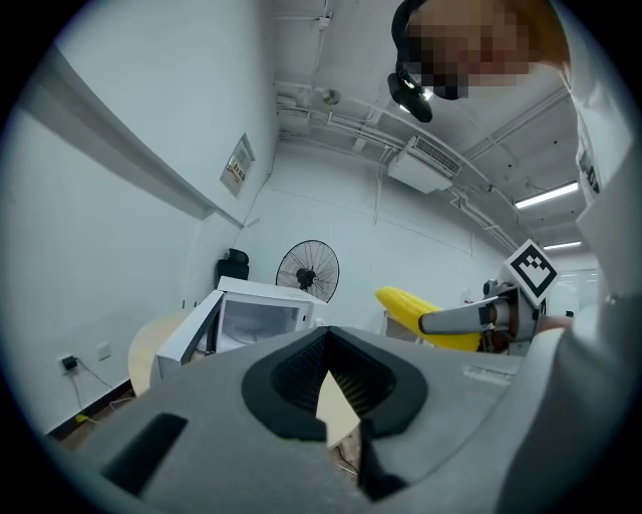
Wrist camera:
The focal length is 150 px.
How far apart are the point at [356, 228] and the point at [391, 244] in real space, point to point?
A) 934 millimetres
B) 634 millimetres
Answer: B
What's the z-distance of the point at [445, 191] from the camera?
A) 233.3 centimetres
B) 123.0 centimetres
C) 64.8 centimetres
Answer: A
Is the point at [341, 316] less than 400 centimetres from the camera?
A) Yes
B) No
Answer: A
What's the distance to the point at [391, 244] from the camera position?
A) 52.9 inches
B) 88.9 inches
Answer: B
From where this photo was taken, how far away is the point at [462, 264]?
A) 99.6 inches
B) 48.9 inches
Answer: A
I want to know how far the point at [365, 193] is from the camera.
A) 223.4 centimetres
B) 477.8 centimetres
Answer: A
